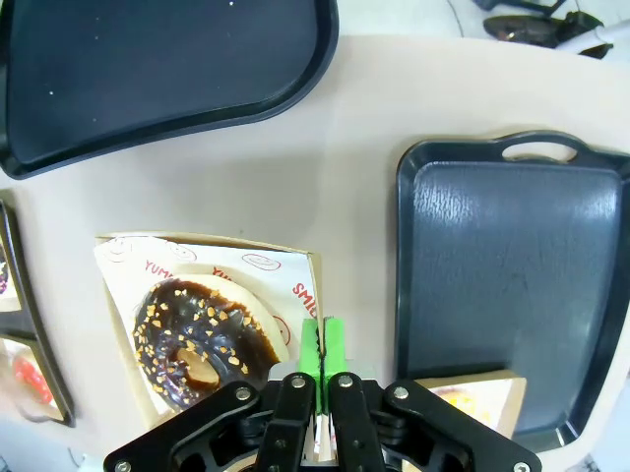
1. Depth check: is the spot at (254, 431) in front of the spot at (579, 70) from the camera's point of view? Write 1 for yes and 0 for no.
1
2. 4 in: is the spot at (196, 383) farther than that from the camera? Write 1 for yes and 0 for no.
1
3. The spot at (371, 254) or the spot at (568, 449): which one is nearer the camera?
Comparing how far the spot at (371, 254) and the spot at (568, 449) are from the camera, the nearer is the spot at (371, 254).
